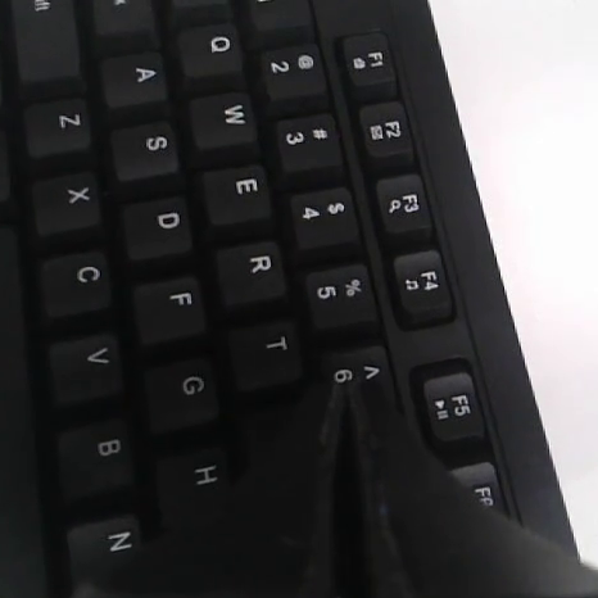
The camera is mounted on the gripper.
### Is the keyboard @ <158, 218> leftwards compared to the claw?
yes

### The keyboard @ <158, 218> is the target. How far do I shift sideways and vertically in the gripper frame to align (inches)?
1.7 inches left and 1.4 inches up

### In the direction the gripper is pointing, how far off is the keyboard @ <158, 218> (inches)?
1.6 inches

